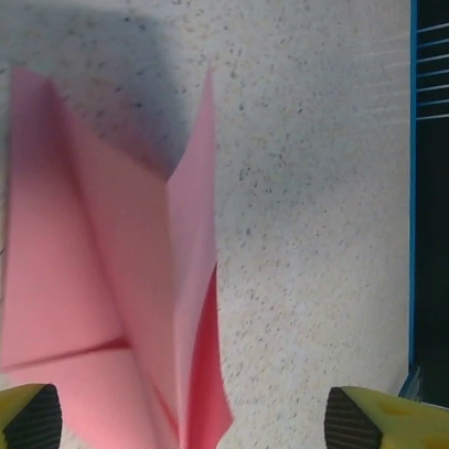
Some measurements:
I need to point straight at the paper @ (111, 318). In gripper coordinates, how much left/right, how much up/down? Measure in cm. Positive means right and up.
-3.2, -2.8
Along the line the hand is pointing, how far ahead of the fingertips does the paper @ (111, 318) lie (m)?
0.070
